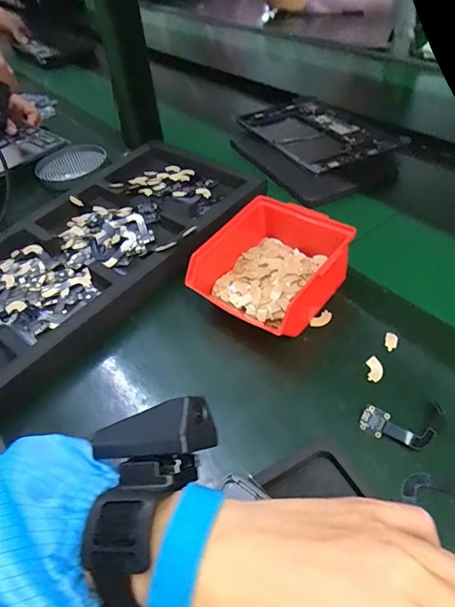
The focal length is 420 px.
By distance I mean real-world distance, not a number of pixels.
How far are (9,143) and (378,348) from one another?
70.4cm

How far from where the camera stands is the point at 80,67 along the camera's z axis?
115.0cm

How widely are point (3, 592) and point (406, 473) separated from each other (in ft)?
0.864

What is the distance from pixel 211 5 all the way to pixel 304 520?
1.671 m

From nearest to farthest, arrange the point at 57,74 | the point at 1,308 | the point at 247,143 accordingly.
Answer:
the point at 1,308 → the point at 247,143 → the point at 57,74

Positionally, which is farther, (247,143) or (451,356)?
(247,143)

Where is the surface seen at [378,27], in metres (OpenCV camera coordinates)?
(0.416, -0.760, 1.153)

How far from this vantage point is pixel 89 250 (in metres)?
0.512

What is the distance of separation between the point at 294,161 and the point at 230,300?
0.299 m

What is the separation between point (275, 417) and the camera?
14.10 inches

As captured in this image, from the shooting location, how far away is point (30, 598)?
0.638 ft

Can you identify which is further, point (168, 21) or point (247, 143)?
point (168, 21)

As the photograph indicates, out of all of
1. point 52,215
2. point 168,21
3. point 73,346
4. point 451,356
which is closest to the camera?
point 451,356

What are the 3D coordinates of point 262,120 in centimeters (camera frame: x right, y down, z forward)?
(6.0, -31.4, 71.9)

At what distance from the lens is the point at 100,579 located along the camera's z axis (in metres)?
0.192

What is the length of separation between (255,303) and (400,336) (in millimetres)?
140

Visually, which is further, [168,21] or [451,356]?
[168,21]

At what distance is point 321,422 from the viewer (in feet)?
1.144

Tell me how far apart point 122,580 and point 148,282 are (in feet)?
0.997

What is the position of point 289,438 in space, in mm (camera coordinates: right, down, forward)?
(51, 110, 343)

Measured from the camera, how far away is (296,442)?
340 mm

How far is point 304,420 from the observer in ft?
1.154

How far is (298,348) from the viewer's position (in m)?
0.401
